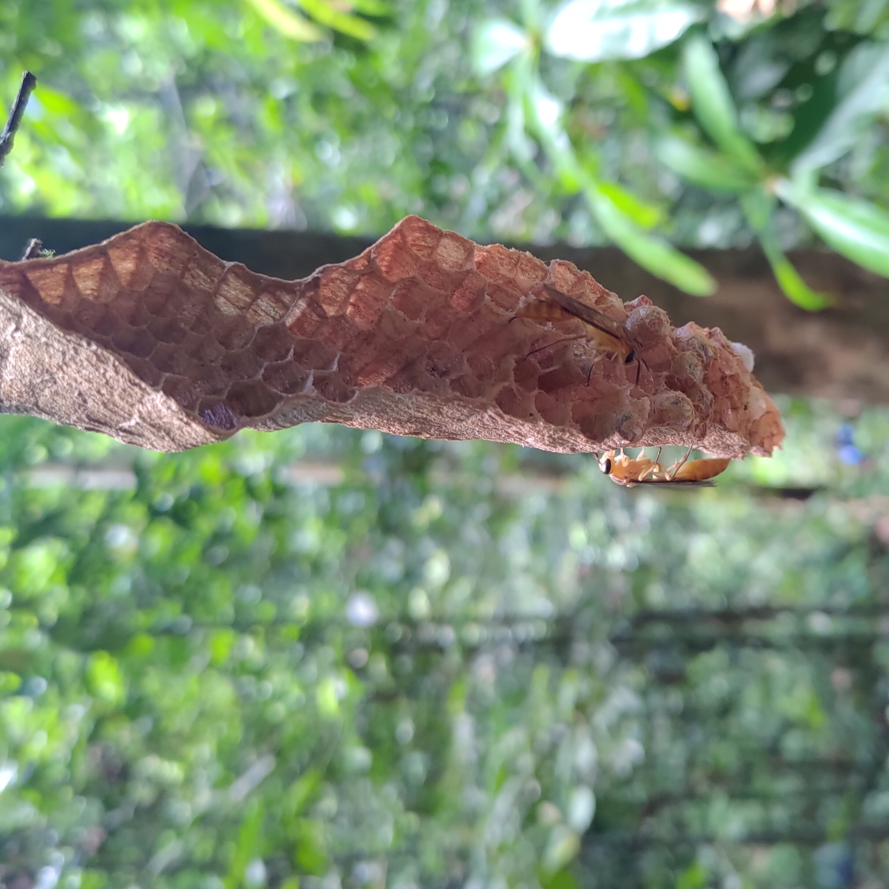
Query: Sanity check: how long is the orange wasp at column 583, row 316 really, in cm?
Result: 1.6
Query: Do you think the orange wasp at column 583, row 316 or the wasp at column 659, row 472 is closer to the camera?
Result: orange wasp
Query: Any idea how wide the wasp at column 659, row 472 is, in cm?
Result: 0.3
